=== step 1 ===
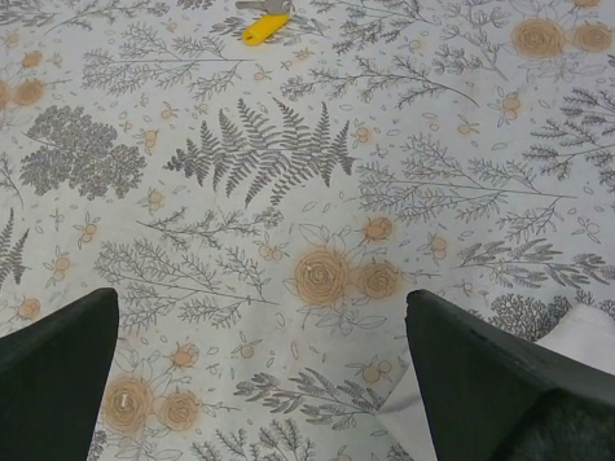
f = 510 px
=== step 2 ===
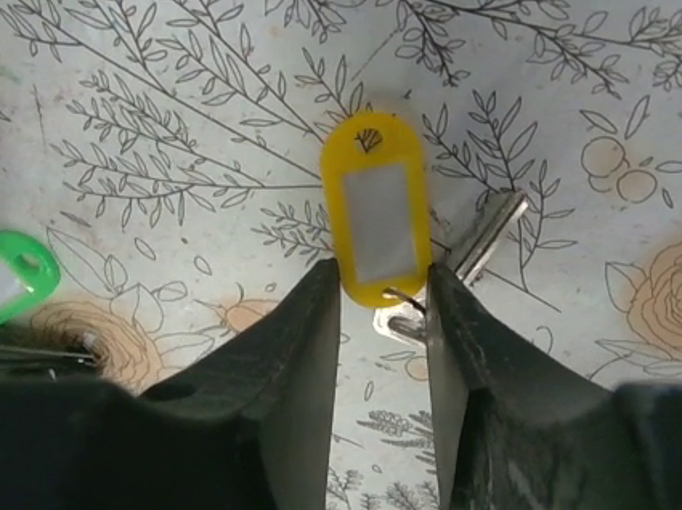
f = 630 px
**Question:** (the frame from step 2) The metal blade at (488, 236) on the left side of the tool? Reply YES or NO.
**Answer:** NO

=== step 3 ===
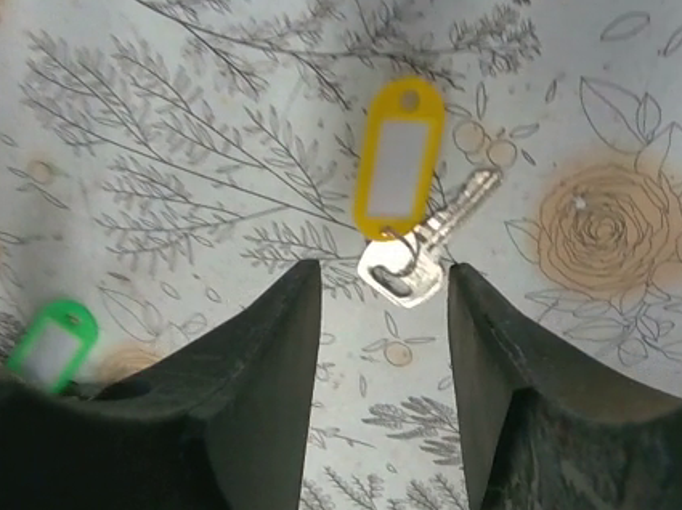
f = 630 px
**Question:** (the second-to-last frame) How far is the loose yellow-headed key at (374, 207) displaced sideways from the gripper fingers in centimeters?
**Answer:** 0.2cm left

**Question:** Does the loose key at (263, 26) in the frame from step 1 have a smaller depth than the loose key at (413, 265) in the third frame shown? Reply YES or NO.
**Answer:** NO

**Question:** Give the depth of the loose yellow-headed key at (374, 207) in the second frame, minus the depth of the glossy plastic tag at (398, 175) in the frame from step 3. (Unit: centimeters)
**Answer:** -4.6cm

